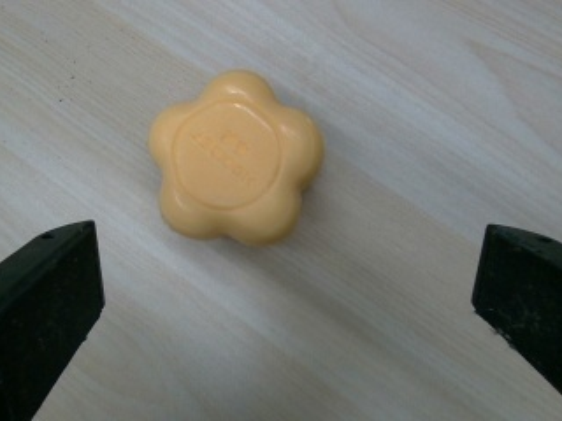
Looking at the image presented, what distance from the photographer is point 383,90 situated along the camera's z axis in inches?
6.50

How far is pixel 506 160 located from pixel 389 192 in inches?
1.89

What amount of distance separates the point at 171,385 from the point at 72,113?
0.435 ft

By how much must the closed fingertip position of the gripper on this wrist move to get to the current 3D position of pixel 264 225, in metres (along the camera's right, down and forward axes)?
(-0.006, -0.001, 0.017)

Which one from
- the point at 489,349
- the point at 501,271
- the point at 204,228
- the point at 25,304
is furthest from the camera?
the point at 489,349

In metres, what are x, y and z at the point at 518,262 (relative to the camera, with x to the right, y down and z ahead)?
(0.048, 0.010, 0.080)

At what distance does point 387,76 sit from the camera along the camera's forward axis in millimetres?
165

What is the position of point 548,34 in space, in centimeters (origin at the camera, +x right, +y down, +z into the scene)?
(10.8, -7.2, 16.2)

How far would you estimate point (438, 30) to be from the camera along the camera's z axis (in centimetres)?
16.5

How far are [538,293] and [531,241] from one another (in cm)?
1.1

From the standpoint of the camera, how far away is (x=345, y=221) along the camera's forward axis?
0.533ft

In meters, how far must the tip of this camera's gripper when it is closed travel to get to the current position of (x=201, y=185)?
0.036

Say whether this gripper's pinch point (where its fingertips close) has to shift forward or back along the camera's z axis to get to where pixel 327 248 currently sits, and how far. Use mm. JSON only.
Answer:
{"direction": "forward", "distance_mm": 50}

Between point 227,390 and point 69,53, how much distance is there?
0.563 ft

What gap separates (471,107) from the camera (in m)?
0.163

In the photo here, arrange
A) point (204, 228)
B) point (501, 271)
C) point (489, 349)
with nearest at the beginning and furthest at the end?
point (501, 271) → point (204, 228) → point (489, 349)

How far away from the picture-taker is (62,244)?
0.074 metres

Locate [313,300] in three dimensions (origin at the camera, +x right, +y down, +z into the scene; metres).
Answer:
(0.013, 0.038, 0.161)

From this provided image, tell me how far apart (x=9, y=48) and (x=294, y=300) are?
18.2 cm

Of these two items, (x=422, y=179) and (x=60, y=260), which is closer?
(x=60, y=260)

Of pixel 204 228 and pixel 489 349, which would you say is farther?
pixel 489 349

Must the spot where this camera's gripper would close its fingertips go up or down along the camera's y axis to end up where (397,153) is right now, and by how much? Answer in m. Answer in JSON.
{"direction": "up", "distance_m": 0.030}

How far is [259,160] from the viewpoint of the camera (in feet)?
0.426

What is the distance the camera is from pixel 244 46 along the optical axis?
0.170 metres

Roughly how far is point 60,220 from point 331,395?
143 millimetres

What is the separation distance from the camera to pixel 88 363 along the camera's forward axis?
16.5 cm
